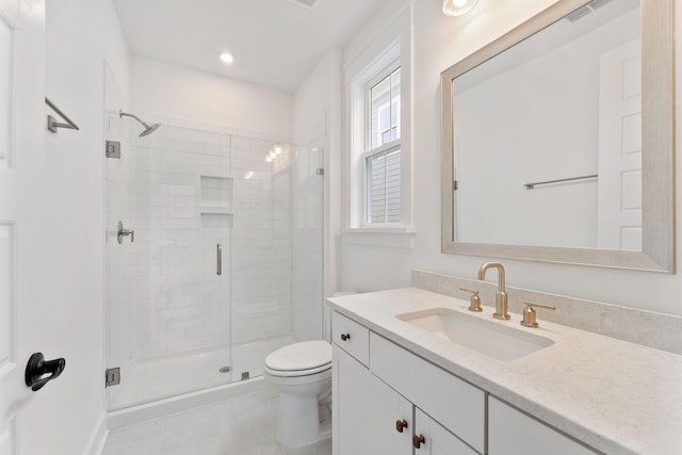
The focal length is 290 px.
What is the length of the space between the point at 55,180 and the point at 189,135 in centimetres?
155

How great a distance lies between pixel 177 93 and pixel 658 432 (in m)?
3.37

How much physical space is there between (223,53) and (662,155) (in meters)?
2.83

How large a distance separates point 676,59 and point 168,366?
323 centimetres

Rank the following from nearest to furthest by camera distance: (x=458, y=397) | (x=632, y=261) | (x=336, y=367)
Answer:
(x=458, y=397) < (x=632, y=261) < (x=336, y=367)

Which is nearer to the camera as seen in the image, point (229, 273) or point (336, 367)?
point (336, 367)

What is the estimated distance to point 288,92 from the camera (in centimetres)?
315

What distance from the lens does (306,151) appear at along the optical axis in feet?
8.96

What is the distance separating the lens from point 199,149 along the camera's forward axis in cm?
260

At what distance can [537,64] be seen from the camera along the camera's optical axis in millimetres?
1087

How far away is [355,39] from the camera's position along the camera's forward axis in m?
2.18

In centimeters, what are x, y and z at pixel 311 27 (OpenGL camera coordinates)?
(-22, 147, -213)

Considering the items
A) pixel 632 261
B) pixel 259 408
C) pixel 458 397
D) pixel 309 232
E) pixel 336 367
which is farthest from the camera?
pixel 309 232

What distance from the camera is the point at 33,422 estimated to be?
96 cm

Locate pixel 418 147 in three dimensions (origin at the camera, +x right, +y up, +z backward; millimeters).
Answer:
(433, 448, -1621)

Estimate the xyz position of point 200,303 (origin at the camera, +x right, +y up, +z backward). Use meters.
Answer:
(-1.27, -0.69, -2.62)

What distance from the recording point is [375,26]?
197cm

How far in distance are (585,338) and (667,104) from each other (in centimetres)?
68

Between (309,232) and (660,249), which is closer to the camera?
(660,249)

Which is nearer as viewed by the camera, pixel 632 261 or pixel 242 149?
pixel 632 261

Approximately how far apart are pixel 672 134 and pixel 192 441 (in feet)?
7.95

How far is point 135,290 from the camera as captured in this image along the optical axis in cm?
241

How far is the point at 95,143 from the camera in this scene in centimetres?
162
